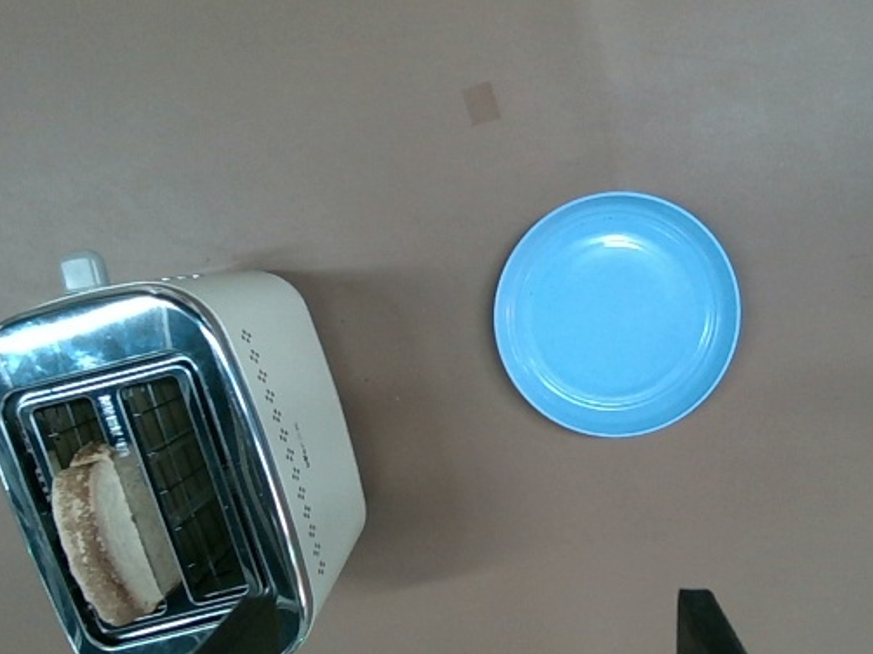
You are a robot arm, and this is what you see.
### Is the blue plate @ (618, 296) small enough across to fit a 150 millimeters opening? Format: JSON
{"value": false}

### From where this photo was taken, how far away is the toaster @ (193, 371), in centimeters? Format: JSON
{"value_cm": 38.4}

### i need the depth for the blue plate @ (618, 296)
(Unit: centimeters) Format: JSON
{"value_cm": 55.5}

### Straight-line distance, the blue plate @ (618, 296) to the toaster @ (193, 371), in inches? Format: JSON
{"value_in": 12.7}

